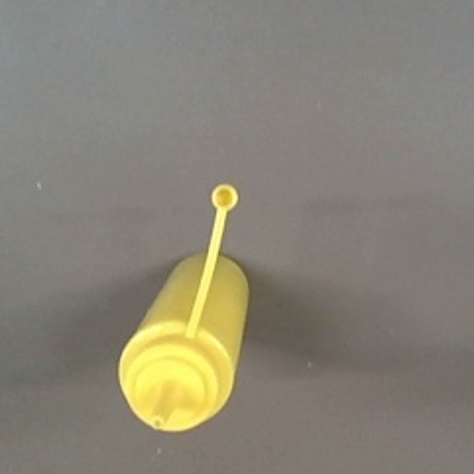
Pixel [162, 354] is 149 mm above the work surface.
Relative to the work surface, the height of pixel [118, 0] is 0 mm.
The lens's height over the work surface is 433 mm.
